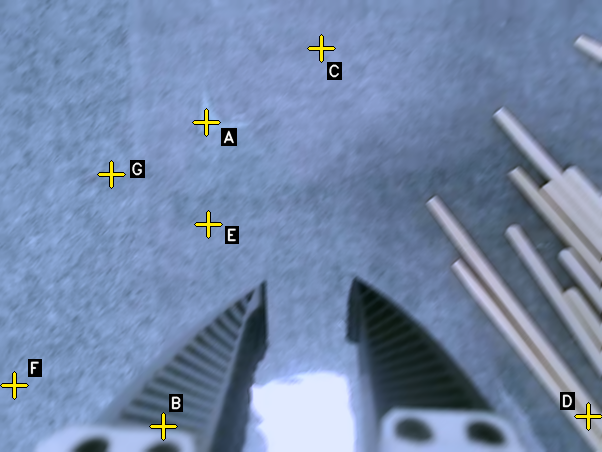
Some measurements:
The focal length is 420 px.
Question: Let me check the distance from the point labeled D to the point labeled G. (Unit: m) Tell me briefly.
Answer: Straight line: 0.256 meters.

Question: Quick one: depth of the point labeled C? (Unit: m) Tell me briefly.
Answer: Depth: 0.213 meters.

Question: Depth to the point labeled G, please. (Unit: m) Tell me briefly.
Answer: 0.236 meters or so.

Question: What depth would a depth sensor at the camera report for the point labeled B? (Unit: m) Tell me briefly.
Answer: 0.077 meters or so.

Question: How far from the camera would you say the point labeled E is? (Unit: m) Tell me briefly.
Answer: 0.223 meters.

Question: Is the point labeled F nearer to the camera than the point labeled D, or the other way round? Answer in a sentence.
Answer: The point labeled D is in front.

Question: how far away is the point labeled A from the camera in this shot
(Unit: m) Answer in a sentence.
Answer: I'd estimate 0.225 meters.

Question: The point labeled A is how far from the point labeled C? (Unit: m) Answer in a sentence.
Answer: I get 0.070 meters.

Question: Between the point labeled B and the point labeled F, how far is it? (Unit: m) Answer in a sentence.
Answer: The distance is about 0.226 meters.

